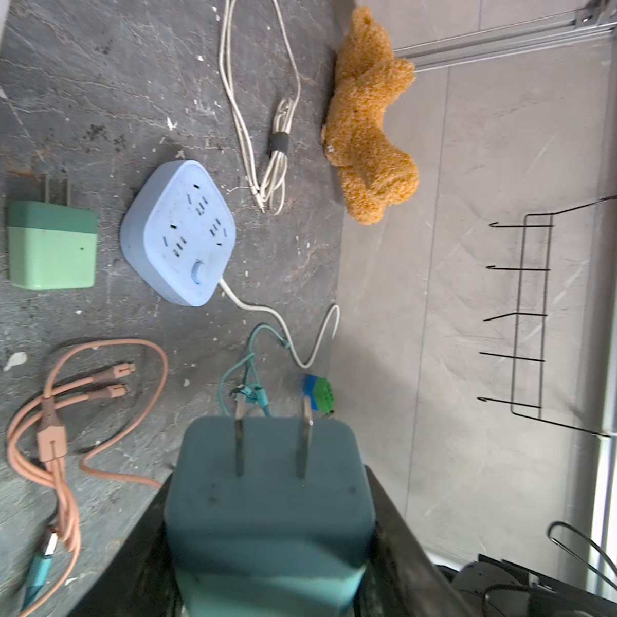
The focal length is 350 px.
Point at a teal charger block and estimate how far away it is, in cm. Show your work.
Pixel: (269, 534)
Endpoints: (165, 516), (375, 516)
Apparent span = 375 − 165 = 210 px
Physical span ≈ 4.3 cm
Depth = focal length × physical span ÷ apparent span = 350 × 4.3 ÷ 210 = 7.2 cm
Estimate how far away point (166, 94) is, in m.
0.288
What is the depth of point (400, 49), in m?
0.707
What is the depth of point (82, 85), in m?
0.227
